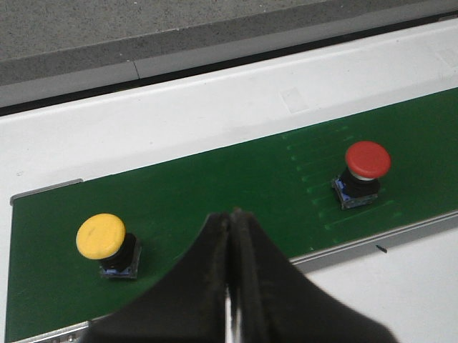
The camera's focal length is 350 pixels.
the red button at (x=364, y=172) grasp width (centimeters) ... 3.9
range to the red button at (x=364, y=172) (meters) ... 0.317
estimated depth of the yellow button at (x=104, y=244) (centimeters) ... 28.7
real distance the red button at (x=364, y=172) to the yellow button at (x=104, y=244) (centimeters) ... 23.2
